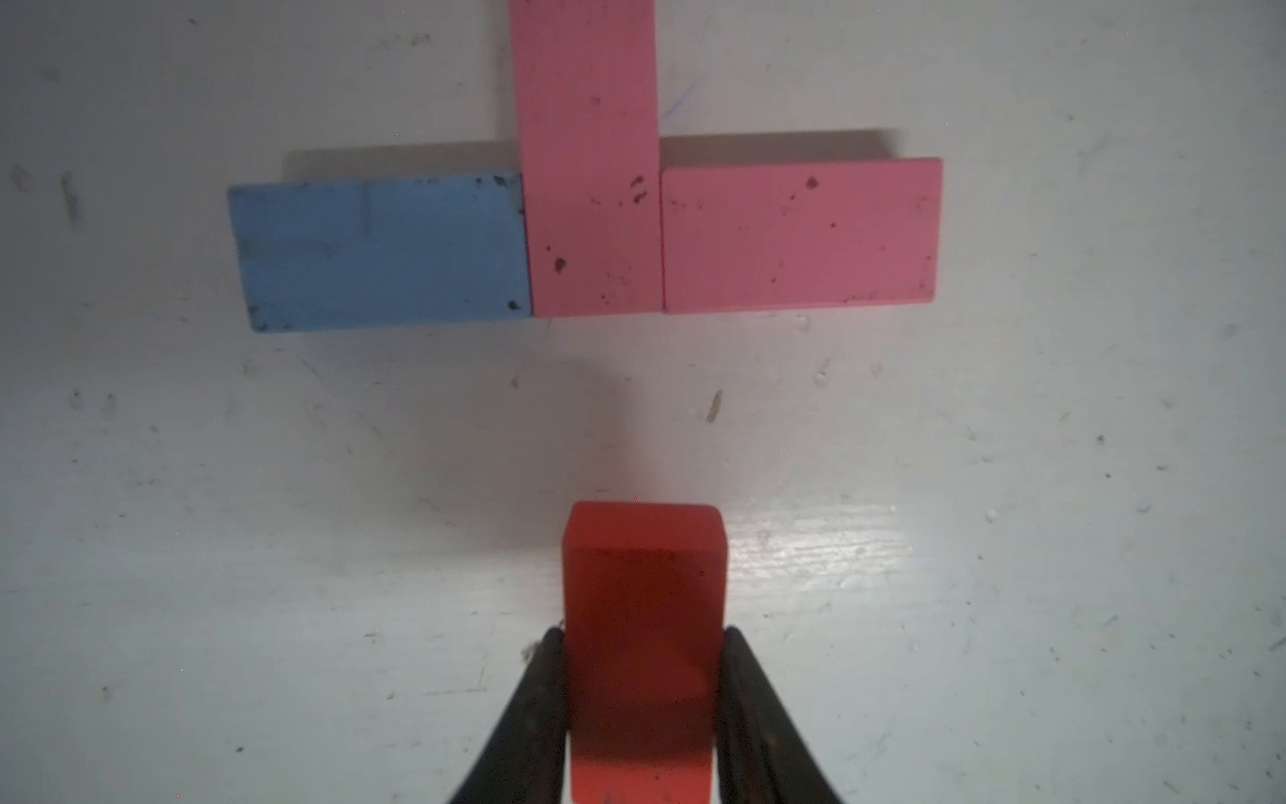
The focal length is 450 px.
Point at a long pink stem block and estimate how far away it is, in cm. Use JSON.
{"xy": [588, 159], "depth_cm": 9.2}
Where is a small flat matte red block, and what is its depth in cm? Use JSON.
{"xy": [644, 570], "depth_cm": 7.8}
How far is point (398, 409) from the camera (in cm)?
11.4
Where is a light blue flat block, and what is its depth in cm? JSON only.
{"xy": [382, 250], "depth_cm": 9.4}
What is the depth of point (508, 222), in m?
0.094
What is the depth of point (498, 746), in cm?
6.5
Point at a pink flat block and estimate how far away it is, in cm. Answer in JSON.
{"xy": [801, 236], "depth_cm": 9.6}
